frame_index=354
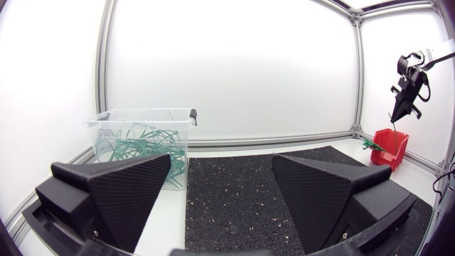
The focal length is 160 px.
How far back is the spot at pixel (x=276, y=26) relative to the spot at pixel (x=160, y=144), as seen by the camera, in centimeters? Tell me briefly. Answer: 27.5 cm.
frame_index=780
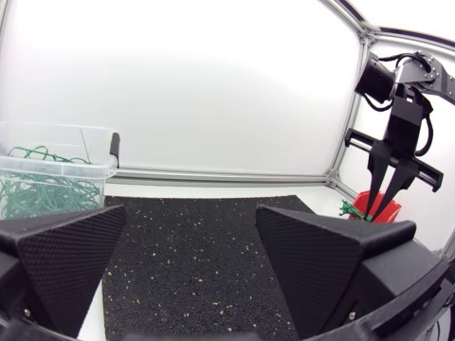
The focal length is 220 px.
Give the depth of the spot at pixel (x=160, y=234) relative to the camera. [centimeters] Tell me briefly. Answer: It's 39.1 cm away.
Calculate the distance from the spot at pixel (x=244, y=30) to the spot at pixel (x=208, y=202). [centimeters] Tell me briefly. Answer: Estimated: 49.3 cm.
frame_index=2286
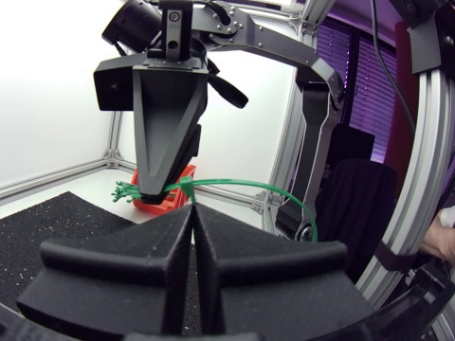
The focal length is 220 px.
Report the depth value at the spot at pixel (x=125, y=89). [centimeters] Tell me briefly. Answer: That's 16.0 cm.
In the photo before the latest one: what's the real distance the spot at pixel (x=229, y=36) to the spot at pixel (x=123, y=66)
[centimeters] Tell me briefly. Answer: Approximately 30.1 cm.
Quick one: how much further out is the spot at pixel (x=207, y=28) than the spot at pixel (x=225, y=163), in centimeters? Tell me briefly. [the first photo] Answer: The spot at pixel (x=207, y=28) is 7.3 cm farther back.
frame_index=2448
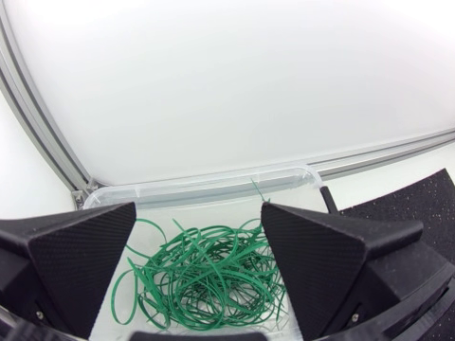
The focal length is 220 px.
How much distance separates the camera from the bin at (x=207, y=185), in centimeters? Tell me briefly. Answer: Somewhere near 24.5 cm.
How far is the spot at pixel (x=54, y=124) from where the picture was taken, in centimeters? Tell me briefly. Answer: Estimated at 26.5 cm.
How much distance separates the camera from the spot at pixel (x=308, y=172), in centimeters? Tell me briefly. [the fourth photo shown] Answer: Roughly 24.2 cm.
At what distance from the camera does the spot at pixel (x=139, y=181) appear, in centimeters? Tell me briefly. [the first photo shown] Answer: I'd estimate 6.0 cm.
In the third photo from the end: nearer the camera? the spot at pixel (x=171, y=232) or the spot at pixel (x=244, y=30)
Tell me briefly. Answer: It looks like the spot at pixel (x=171, y=232) is nearer.
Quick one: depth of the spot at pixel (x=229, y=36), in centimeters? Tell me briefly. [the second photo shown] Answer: 51.5 cm.
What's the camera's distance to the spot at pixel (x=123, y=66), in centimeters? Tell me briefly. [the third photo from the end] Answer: 43.5 cm or so.
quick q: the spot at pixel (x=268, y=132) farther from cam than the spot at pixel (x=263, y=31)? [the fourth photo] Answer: yes
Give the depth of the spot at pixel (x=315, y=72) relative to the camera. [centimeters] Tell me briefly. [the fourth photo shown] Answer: 29.2 cm.
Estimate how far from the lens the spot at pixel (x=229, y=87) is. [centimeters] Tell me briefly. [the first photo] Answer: Its depth is about 61.5 cm.
